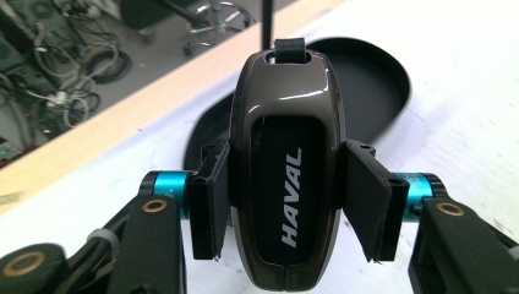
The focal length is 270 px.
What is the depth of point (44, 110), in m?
1.195
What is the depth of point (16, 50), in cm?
109.1
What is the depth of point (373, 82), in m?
0.356
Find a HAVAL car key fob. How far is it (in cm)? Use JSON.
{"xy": [287, 132], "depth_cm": 8.2}
